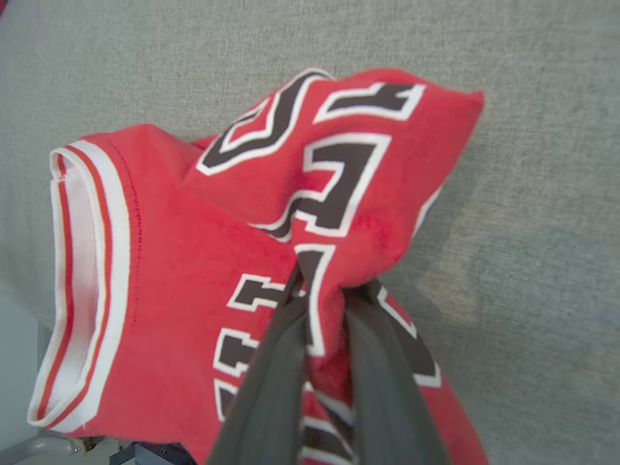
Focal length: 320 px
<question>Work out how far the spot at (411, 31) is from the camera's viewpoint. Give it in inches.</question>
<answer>4.7</answer>
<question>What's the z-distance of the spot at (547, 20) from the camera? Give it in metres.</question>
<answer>0.101</answer>
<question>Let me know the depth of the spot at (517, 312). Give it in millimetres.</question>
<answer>107</answer>
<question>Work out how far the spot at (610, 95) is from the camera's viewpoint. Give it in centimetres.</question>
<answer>9.5</answer>
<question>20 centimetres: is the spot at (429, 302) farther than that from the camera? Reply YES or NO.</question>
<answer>NO</answer>
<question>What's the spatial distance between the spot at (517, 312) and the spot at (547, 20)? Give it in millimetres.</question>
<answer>99</answer>
